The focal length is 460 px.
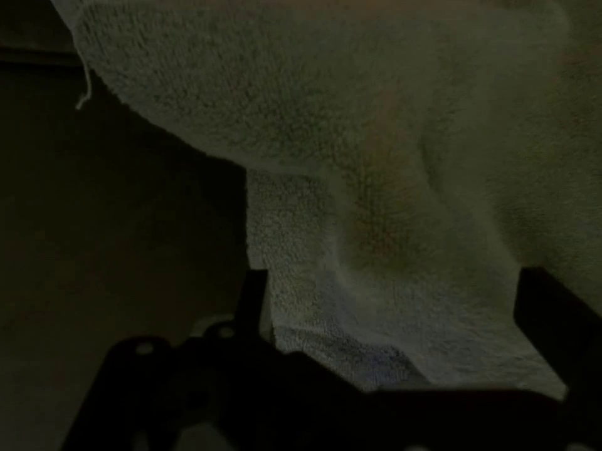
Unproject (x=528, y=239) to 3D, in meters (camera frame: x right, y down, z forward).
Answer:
(0.119, 0.007, 0.238)

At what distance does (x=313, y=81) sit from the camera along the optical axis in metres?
0.15

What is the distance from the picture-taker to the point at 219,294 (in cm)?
25.2

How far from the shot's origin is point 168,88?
15.4cm

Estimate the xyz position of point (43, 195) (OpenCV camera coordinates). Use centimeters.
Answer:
(-12.8, -1.5, 23.1)

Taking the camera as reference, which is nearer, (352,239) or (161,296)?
(352,239)

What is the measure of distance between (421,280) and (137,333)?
0.15 m

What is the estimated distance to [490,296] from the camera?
0.580 feet

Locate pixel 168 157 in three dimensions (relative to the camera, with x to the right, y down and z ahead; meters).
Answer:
(-0.068, -0.035, 0.240)

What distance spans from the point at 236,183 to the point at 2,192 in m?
0.11

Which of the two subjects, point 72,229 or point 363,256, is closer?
point 363,256

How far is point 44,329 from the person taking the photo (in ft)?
0.78

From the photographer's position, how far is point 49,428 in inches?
9.70

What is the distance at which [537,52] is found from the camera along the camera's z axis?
0.22 meters

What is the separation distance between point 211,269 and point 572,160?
0.20m

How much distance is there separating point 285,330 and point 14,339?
0.14 meters

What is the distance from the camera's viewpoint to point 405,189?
166mm

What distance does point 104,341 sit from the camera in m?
0.24
